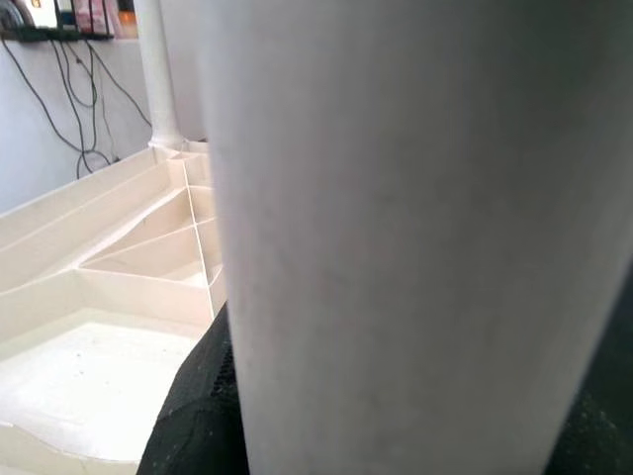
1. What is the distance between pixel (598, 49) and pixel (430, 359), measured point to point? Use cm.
3.8 cm
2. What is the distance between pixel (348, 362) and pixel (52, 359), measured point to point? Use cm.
27.0 cm
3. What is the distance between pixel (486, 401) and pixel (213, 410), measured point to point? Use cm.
4.0 cm
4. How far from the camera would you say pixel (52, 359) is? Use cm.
25.2 cm
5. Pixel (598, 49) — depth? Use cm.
3.7 cm
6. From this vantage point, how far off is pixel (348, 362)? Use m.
0.053 m
